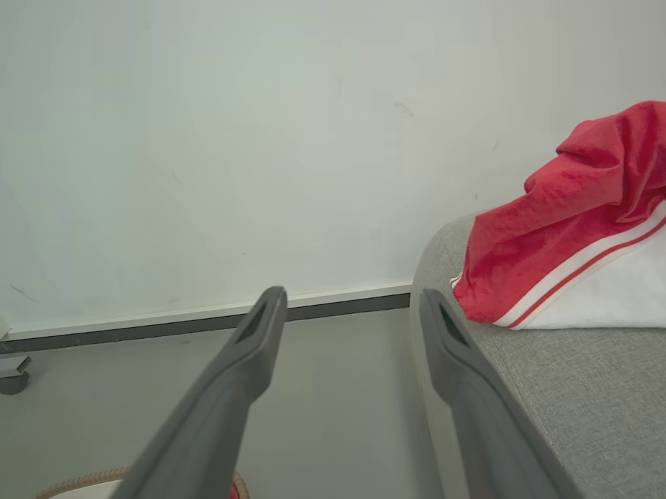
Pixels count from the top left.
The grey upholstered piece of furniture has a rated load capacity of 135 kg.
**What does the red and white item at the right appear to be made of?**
It appears to be made of soft fabric.

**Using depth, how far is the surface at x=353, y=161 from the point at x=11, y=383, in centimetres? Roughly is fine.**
About 88 centimeters

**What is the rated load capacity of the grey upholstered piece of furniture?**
Its rated load capacity is 135 kg.

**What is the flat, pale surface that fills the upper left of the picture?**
A white wall

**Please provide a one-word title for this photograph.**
Gripper

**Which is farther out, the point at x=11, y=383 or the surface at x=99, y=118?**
The point at x=11, y=383

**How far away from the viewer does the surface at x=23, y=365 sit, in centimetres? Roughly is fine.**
About 72 centimeters

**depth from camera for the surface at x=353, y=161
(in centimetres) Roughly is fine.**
About 62 centimeters

